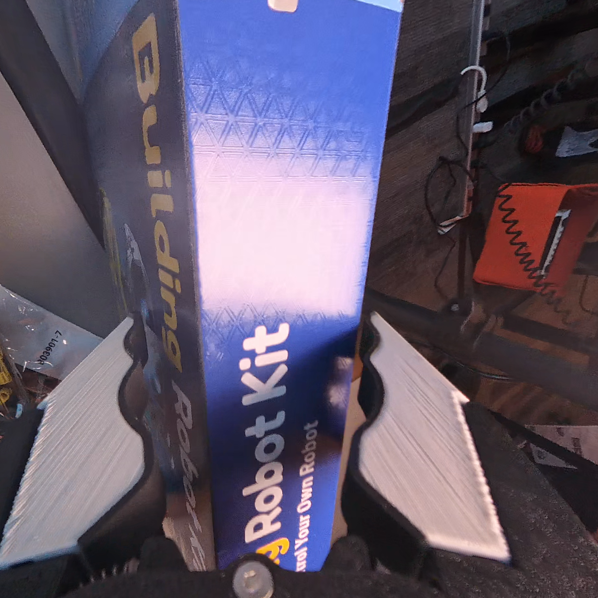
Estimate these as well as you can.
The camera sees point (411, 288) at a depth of 1619 mm.
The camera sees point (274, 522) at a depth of 128 mm.
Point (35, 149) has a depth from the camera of 235 mm.
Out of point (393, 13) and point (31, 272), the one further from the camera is point (31, 272).
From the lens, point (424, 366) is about 106 mm away.
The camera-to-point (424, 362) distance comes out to 107 mm.
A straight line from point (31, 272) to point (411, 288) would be 1521 mm long.
